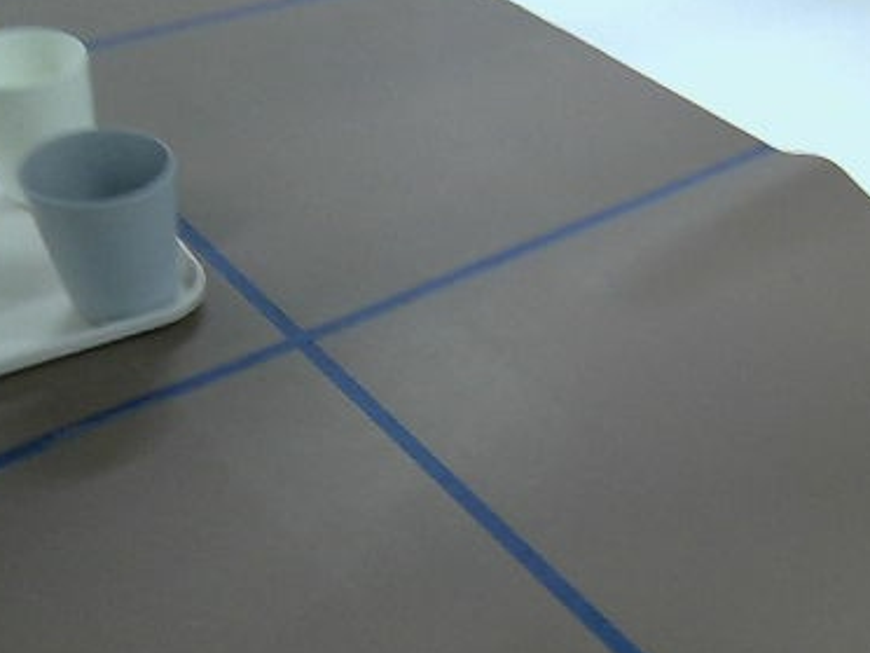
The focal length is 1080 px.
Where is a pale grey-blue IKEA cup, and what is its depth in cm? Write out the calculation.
Location: (99, 172)
Opposite edges: (86, 131), (137, 311)
Apparent size = sqrt((137 - 86)^2 + (311 - 131)^2) = 187 px
Actual size: about 9.8 cm
Depth = focal length * actual size / apparent size = 1080 * 9.8 / 187 = 56.6 cm
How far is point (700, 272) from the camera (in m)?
0.67
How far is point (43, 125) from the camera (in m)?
0.62
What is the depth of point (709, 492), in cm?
53.2
